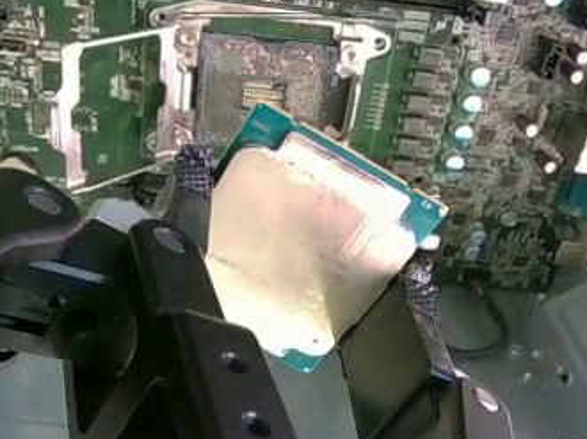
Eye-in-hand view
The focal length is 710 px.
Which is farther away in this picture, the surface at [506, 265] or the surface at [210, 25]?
surface at [506, 265]
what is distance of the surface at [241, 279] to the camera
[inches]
5.7
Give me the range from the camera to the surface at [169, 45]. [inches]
11.9
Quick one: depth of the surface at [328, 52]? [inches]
12.4
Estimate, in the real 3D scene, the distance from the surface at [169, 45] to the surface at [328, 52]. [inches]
2.7
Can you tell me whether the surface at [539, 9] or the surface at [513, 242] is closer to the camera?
surface at [539, 9]
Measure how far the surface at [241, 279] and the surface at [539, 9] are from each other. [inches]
8.8
